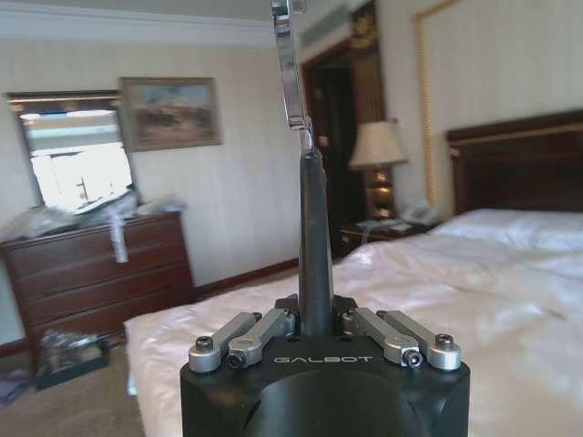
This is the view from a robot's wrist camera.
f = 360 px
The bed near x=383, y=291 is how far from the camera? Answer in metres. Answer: Its depth is about 1.36 m.
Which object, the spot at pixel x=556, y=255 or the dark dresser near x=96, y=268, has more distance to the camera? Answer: The dark dresser near x=96, y=268 is deeper.
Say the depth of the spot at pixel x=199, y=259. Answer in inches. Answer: Somewhere near 135 in.
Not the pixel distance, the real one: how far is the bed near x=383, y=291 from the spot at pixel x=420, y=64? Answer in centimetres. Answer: Looks like 187 cm.
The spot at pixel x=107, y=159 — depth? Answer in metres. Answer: 2.94 m.
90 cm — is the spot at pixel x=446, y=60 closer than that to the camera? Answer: no
